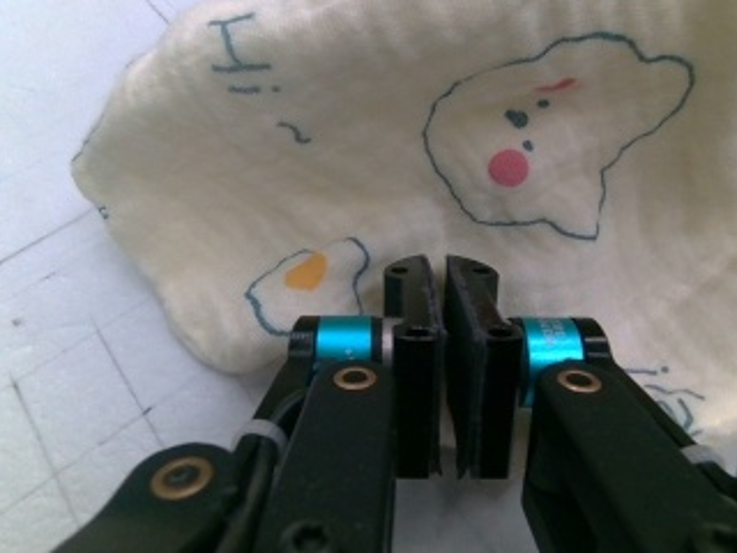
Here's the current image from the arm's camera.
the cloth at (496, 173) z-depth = 9.6 centimetres
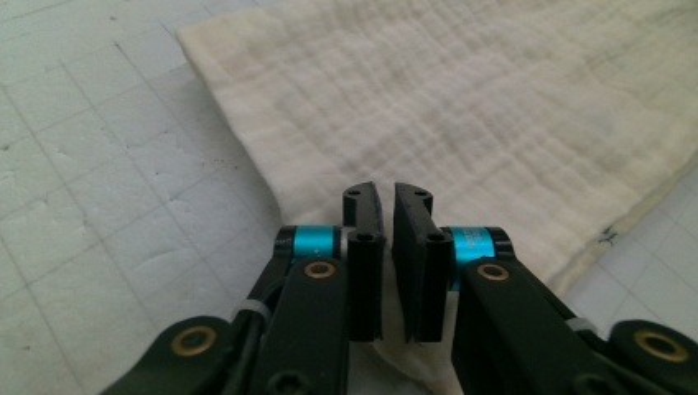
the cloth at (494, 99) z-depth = 14.5 centimetres
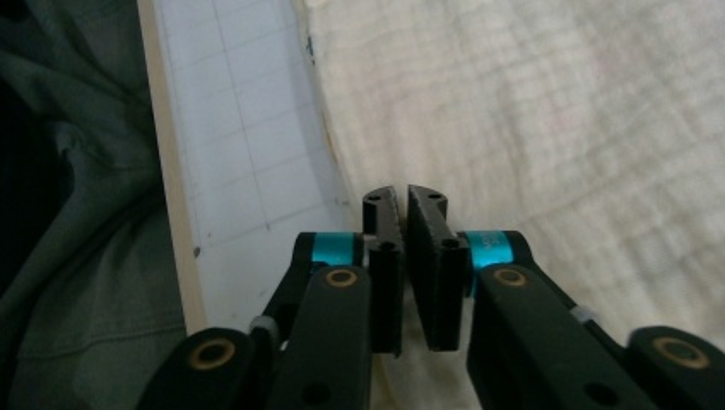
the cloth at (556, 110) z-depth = 12.2 centimetres
